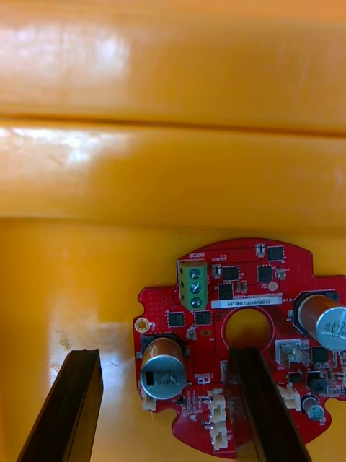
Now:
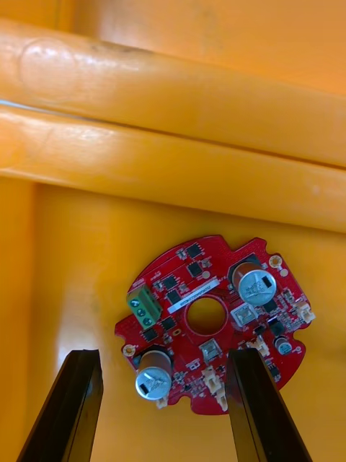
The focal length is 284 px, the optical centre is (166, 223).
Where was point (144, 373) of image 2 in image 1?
moved
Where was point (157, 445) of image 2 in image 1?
out of view
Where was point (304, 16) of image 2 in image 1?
out of view
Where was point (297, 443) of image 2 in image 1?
on the gripper
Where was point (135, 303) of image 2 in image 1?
moved
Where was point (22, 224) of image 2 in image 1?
out of view
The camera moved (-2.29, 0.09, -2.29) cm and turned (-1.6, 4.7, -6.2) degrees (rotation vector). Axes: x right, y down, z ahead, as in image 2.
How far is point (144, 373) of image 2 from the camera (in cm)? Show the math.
Same point in image 1: it moved, so can't triangulate
Estimated depth ≈ 12.8 cm
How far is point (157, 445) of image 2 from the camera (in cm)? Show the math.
Same point in image 1: out of view, so can't triangulate
Estimated depth ≈ 16.6 cm
